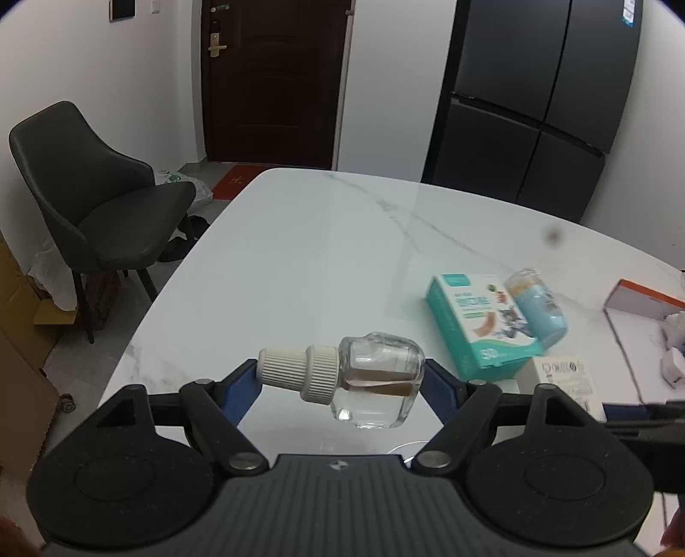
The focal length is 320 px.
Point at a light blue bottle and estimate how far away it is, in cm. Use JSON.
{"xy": [536, 302], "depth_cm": 24.8}
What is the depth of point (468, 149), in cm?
111.1
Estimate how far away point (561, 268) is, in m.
0.37
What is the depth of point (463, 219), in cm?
41.9
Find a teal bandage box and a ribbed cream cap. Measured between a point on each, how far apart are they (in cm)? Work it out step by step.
Teal bandage box: pixel (488, 337), depth ≈ 22.6 cm
Ribbed cream cap: pixel (310, 372), depth ≈ 12.6 cm
Offset across the image ≈ 12.5 cm
Depth offset = 22.6 - 12.6 = 10.0 cm
Straight-line distance = √(offset across the image² + depth offset²) = √(12.5² + 10.0²) = 16.0 cm
